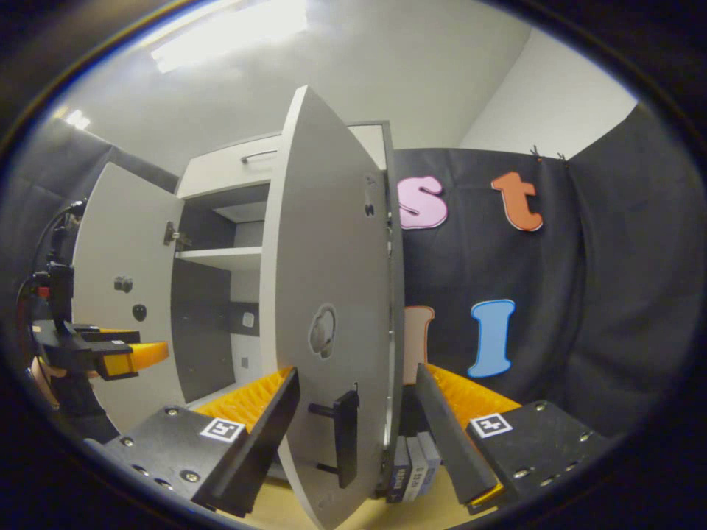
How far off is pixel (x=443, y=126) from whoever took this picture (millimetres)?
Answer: 1539
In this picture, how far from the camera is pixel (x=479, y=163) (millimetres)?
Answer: 735
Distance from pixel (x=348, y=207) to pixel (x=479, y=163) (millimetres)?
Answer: 770
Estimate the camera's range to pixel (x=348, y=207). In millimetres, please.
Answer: 263
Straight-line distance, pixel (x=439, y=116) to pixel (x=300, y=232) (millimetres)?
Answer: 1927
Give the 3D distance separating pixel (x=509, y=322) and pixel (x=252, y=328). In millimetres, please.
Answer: 797
